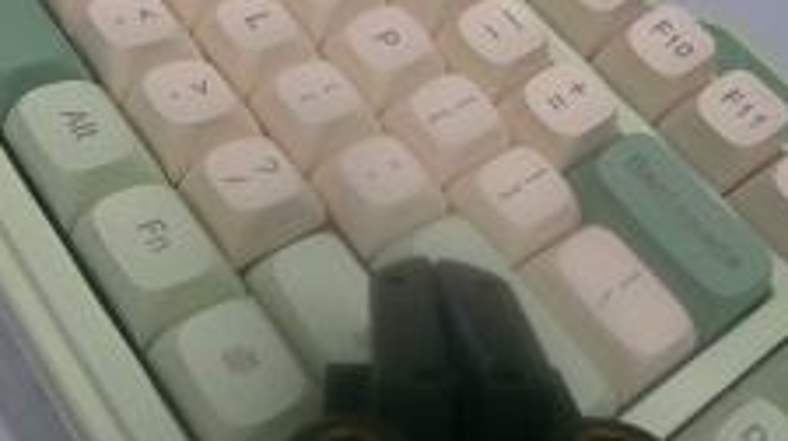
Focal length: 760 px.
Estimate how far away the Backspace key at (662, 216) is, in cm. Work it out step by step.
Real size: about 3.6 cm
Edges: (603, 151), (748, 313)
Size in pixels = sqrt((748 - 603)^2 + (313 - 151)^2) = 217 px
Distance = focal length * real size / size in pixels = 760 * 3.6 / 217 = 12.6 cm
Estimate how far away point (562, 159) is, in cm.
13.3
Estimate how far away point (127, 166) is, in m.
0.117
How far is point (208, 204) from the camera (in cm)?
11.7
